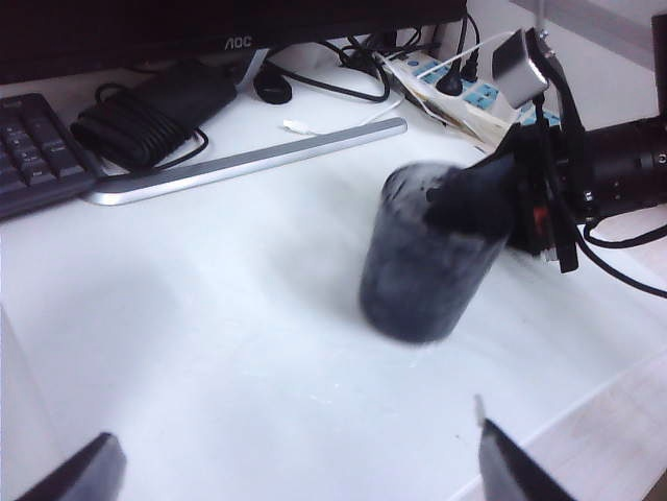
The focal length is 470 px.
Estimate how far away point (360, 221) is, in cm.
39.2
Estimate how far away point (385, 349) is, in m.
0.31
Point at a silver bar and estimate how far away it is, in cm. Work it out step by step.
Location: (251, 159)
Endpoints: (83, 197), (406, 129)
Apparent size = sqrt((406 - 83)^2 + (197 - 129)^2) = 330 px
True size: about 31.2 cm
Depth = focal length * true size / apparent size = 470 * 31.2 / 330 = 44.4 cm
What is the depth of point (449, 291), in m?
0.27
